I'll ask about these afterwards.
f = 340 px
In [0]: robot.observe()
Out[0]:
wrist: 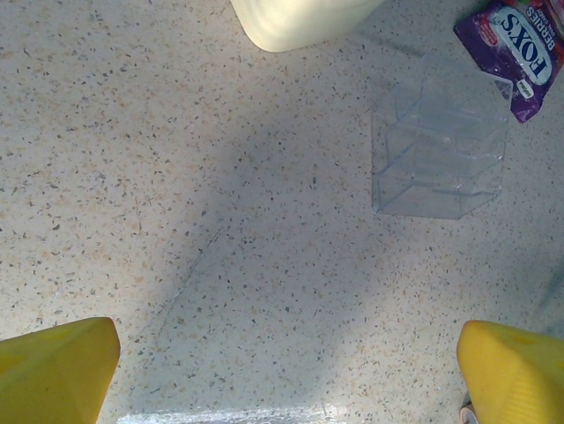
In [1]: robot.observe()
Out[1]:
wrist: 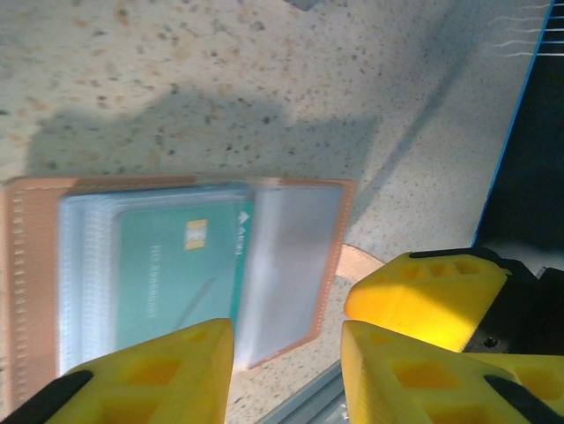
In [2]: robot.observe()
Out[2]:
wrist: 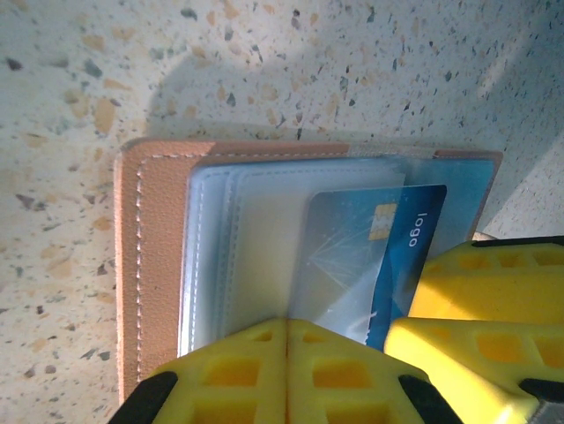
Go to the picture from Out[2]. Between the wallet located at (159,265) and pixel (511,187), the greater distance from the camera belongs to pixel (511,187).
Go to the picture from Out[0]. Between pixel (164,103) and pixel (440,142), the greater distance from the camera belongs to pixel (440,142).
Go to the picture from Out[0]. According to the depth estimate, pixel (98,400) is 8.6 cm from the camera.
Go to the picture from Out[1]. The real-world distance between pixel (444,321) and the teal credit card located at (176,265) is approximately 11.1 cm.
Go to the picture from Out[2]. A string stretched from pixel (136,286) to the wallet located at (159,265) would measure 0.6 cm.
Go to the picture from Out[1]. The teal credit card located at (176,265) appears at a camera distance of 11.9 cm.
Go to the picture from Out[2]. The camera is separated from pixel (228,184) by 7.1 cm.
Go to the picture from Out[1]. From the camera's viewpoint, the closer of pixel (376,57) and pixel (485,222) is pixel (376,57).
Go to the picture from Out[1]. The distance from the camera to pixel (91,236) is 9.7 cm.
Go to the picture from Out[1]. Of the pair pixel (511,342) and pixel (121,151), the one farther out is pixel (511,342).
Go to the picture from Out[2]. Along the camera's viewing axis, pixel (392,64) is 9.7 cm out.
